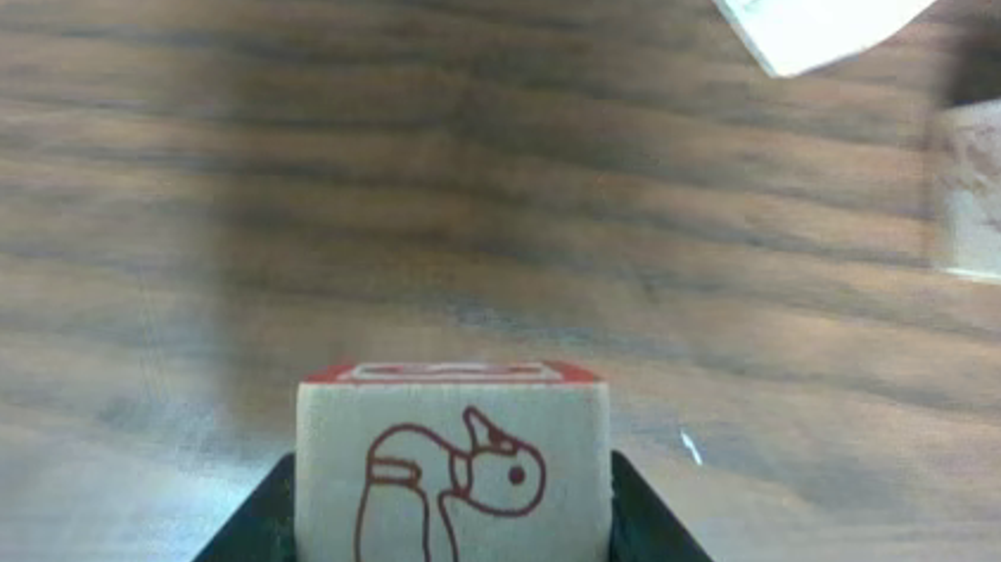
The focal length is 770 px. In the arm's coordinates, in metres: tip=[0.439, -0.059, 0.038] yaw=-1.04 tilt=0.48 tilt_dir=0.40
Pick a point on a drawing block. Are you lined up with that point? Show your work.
Drawing block: at (454, 451)
Where the gripper would land: (439, 496)
Error right in the image ≈ 0.000 m
Error up in the image ≈ 0.012 m
Image right, in the arm's axes = (cos(yaw), sin(yaw)) = (cos(-1.04), sin(-1.04)) = (0.506, -0.862)
Image up, in the arm's axes = (-sin(yaw), cos(yaw)) = (0.862, 0.506)
Move = error right × image right + error up × image up = 0.000 × (0.506, -0.862) + 0.012 × (0.862, 0.506) = (0.010, 0.006) m
New position = tip + move = (0.439, -0.059) + (0.010, 0.006) = (0.449, -0.053) m
Length of the move = √(0.010² + 0.006²) = 0.012 m
Lined up (within 0.02 m)? 0.012 < 0.02, so yes
